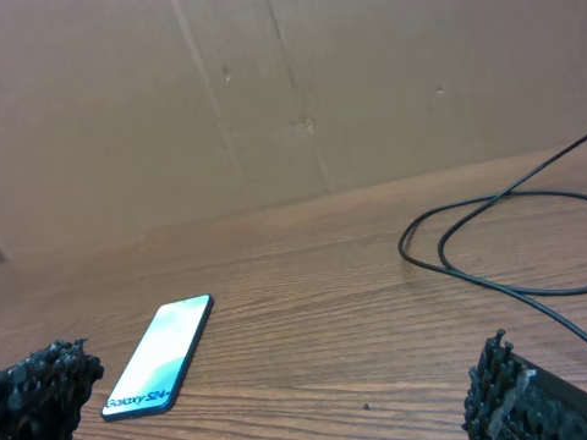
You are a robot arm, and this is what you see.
the spot at pixel column 391, row 150 distance from viewpoint: 598 mm
real distance the spot at pixel column 427, row 270 to the spot at pixel column 391, row 150: 252 mm
shallower of the spot at pixel column 151, row 181 and the spot at pixel column 509, row 148: The spot at pixel column 509, row 148
estimated depth of the spot at pixel column 151, row 258: 666 mm
